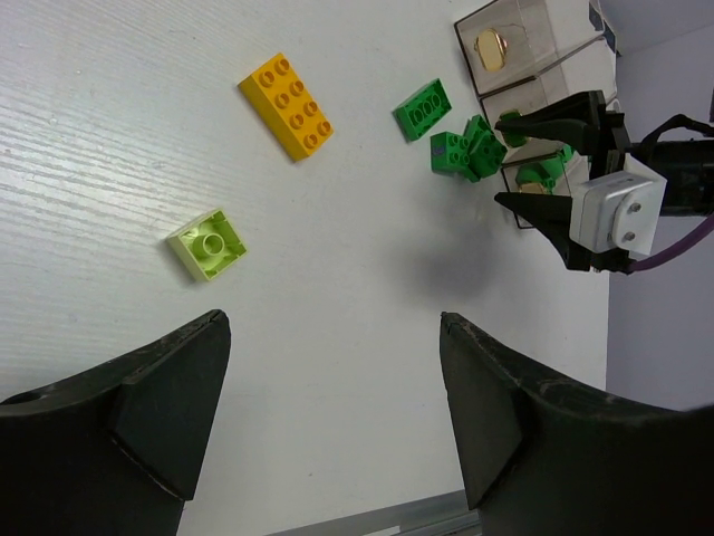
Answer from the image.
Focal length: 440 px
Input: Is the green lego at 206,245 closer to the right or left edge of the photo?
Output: left
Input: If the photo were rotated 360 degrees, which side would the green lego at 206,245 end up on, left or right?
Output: left
